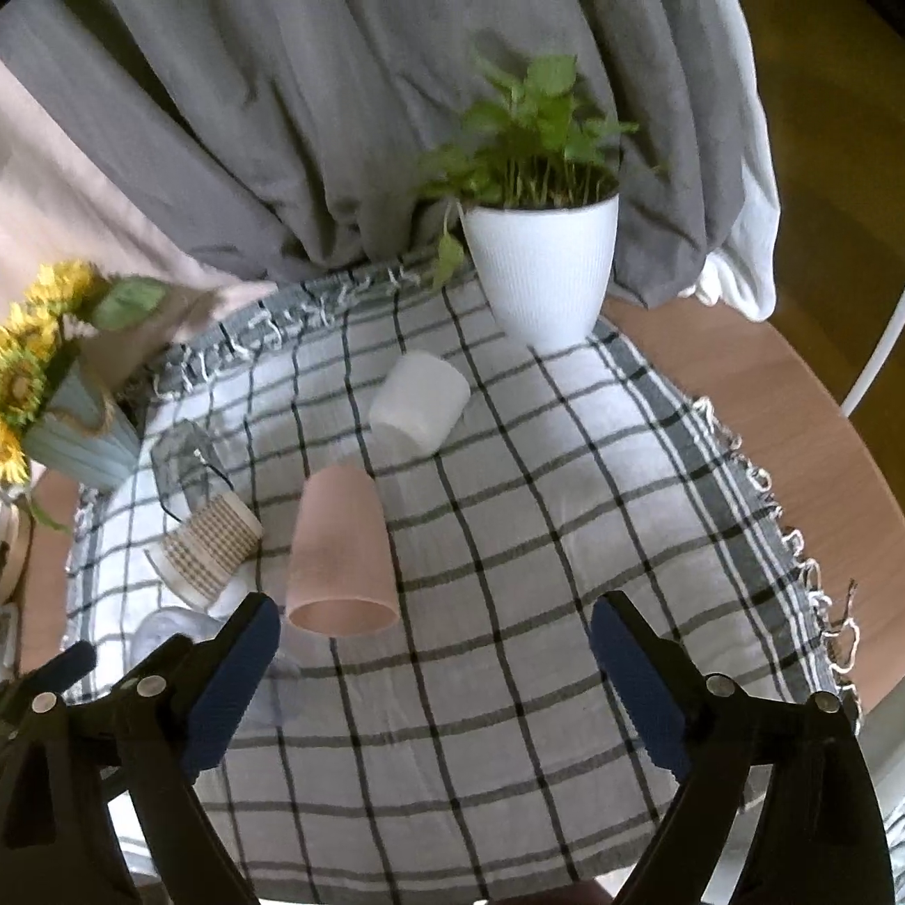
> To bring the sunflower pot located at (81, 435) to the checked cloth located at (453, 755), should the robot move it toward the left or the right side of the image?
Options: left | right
right
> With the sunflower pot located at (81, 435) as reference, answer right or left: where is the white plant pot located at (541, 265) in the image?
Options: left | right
right
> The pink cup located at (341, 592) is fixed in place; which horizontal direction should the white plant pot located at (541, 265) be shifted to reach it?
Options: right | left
left
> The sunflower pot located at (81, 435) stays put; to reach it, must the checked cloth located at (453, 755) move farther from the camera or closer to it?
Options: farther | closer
farther
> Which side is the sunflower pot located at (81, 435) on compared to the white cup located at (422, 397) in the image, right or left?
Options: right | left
left
